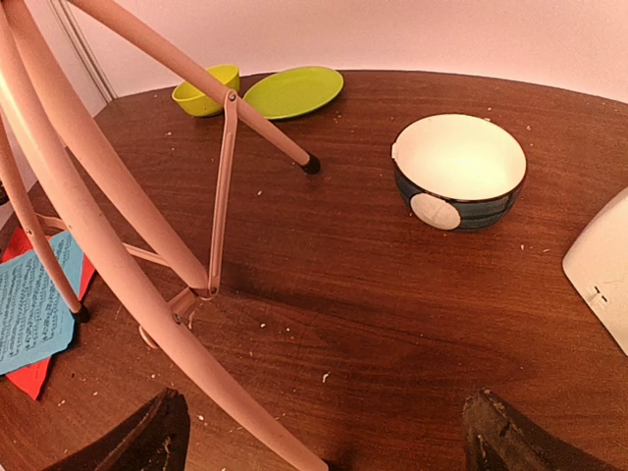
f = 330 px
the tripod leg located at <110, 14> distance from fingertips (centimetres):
20.1
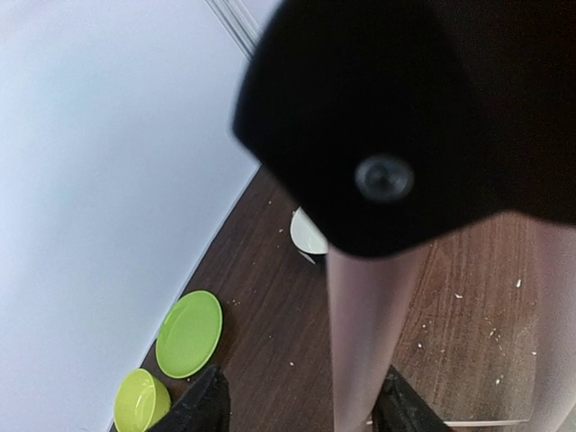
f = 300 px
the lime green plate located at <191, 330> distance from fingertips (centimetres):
41.3
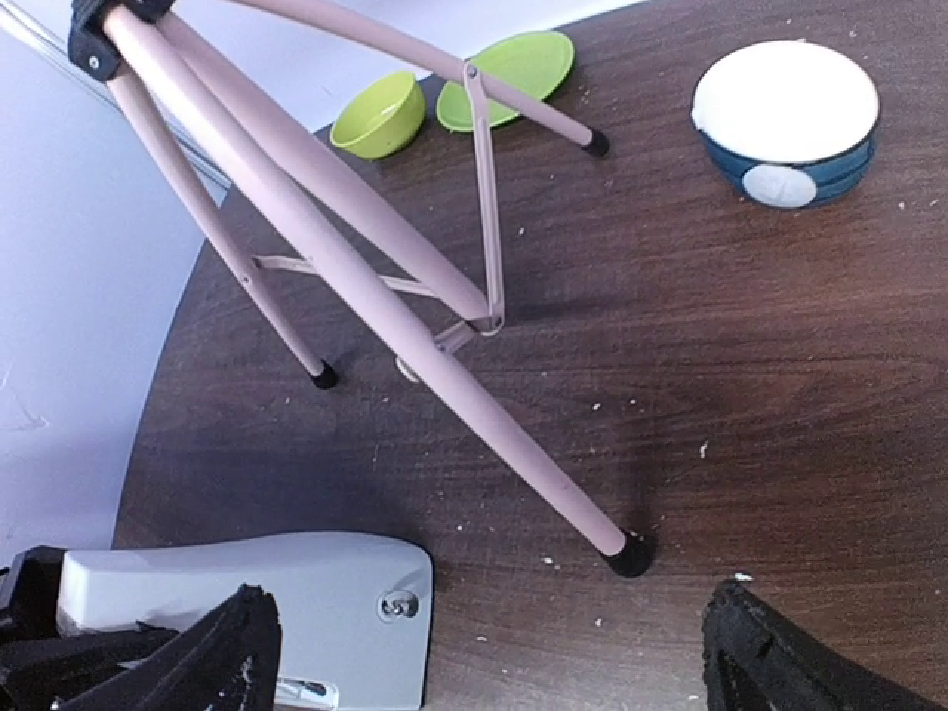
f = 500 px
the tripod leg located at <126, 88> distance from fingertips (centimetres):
21.6
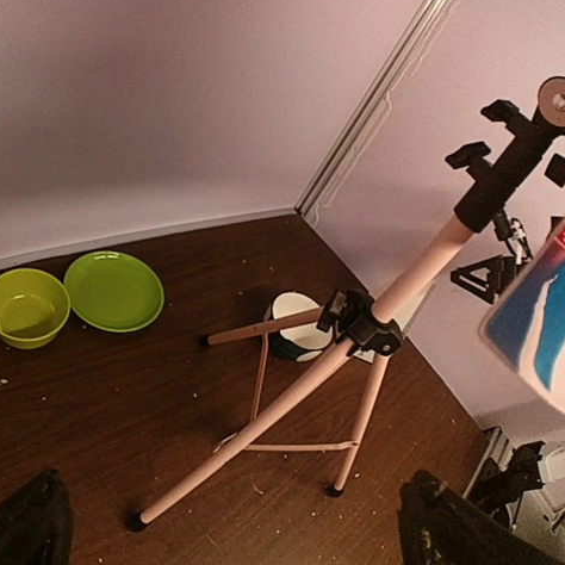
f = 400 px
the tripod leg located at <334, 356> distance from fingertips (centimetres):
21.7
